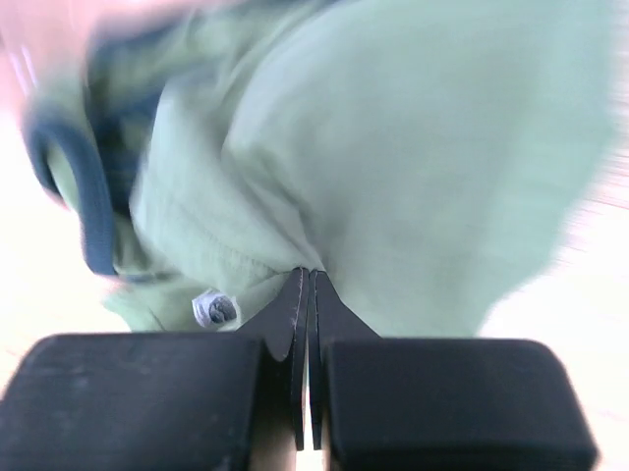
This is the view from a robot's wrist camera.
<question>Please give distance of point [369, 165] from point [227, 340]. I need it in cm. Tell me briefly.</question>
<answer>Around 19.9 cm, point to point.</answer>
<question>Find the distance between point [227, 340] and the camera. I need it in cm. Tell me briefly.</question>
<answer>3.5 cm from the camera.</answer>
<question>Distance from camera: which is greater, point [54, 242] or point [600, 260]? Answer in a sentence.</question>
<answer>The more distant is point [54, 242].</answer>
